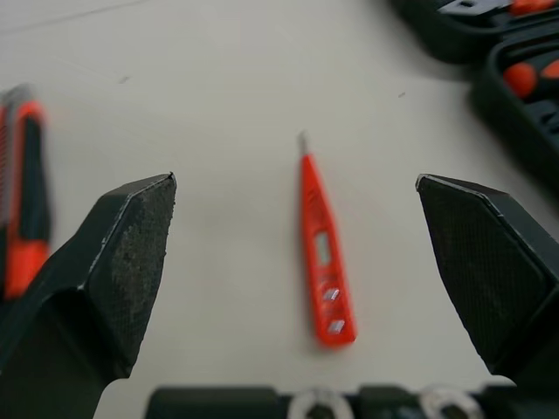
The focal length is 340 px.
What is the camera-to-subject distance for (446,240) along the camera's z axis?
8.3cm

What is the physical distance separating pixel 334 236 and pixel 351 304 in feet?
0.115

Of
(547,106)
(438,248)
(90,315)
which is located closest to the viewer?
(90,315)

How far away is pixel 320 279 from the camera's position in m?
0.166

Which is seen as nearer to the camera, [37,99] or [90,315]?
[90,315]

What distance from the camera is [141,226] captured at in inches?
2.86

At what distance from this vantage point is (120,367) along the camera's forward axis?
0.065m

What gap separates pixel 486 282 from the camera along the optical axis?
68 mm

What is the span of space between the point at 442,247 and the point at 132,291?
73 millimetres

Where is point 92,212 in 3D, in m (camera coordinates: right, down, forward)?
(-0.037, 0.001, 0.067)

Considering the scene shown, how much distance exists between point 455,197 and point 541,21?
0.851 feet

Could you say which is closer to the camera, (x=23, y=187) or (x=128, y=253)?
(x=128, y=253)

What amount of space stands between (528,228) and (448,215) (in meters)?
0.021

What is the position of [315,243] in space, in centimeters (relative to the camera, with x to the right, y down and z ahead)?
(1.8, 1.8, 17.6)

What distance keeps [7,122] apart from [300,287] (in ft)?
0.728

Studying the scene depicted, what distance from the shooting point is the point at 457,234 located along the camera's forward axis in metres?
0.078

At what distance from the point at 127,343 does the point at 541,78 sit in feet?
0.881

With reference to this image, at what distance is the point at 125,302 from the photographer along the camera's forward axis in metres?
0.065

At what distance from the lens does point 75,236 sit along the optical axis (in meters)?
0.061

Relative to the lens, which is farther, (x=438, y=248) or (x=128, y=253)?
(x=438, y=248)

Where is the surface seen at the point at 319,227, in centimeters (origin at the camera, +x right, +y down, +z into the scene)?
(2.1, 1.0, 18.1)

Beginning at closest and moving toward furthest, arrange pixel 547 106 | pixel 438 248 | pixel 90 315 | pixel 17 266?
1. pixel 90 315
2. pixel 438 248
3. pixel 17 266
4. pixel 547 106

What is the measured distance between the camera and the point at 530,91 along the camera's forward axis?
0.212m
